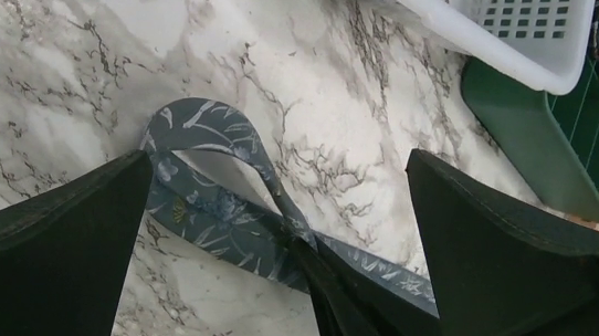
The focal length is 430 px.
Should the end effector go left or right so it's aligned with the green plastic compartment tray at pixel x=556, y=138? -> right
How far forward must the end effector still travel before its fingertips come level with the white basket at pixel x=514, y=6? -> 222 mm
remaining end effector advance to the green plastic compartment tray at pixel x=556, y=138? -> 141 mm
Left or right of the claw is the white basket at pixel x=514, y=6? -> right
